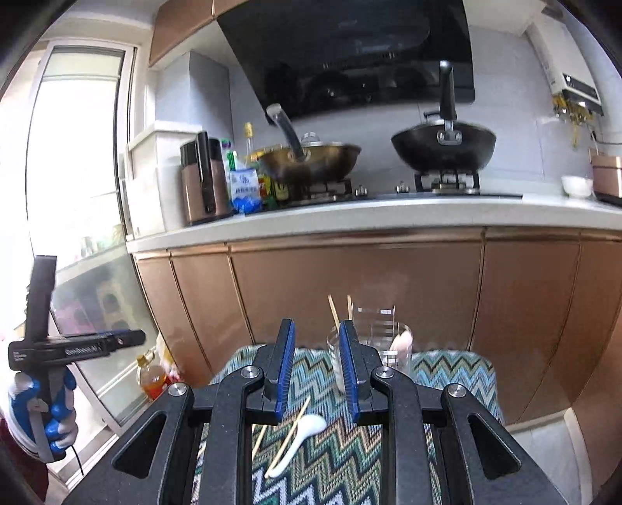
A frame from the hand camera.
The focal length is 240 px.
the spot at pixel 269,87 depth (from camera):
749 mm
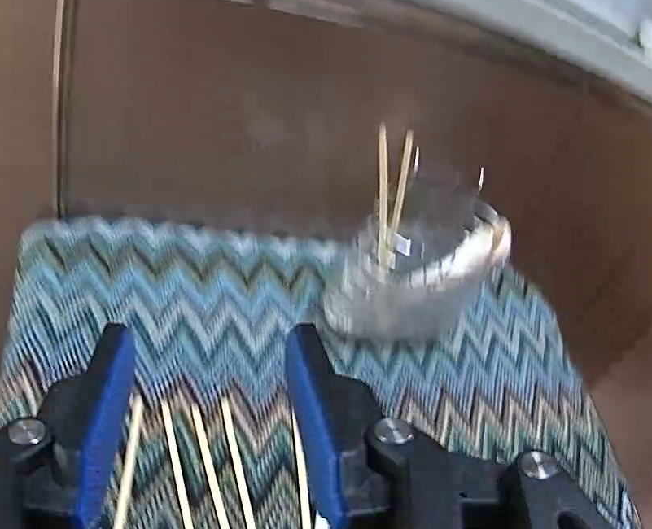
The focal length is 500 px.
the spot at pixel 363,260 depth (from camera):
430 mm
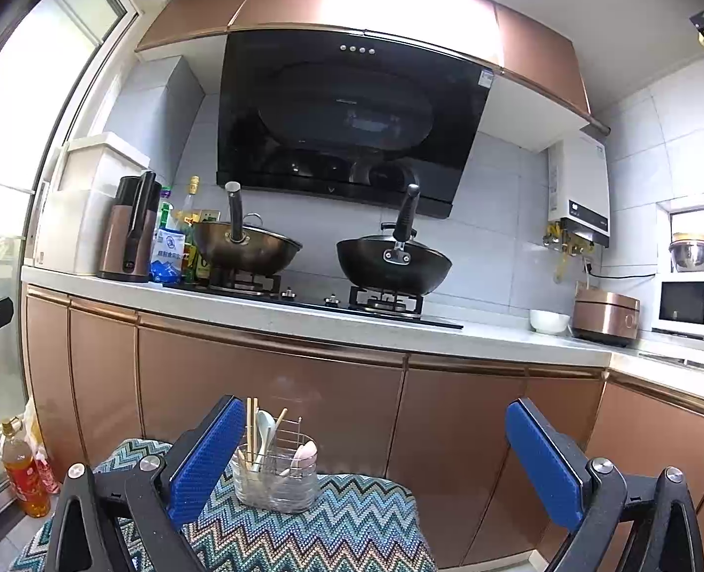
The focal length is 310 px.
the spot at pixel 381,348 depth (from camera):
551 mm
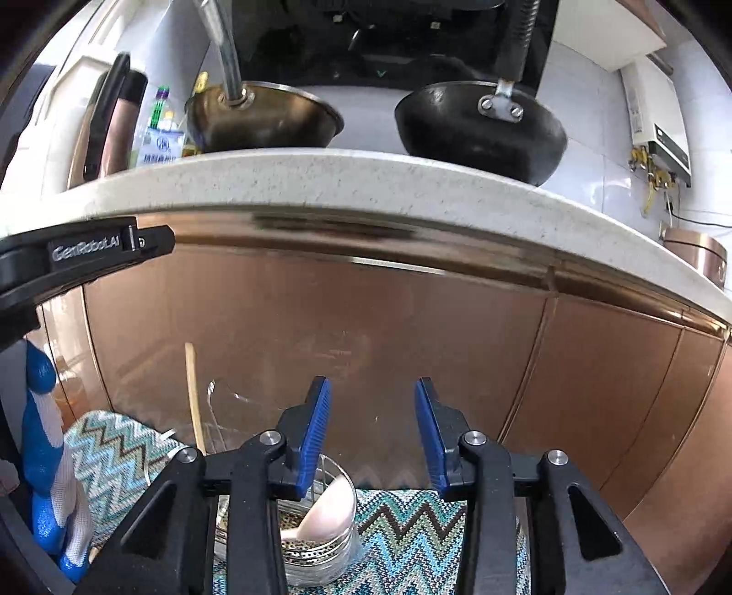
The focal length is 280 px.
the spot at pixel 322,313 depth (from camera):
248 mm
